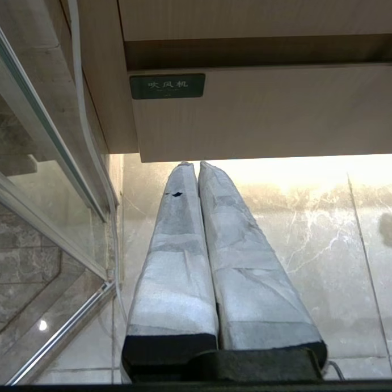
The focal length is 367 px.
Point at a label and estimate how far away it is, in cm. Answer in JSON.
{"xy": [168, 85], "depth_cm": 47.1}
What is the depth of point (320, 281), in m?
0.724
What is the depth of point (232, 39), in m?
0.403
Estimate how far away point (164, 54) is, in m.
0.422
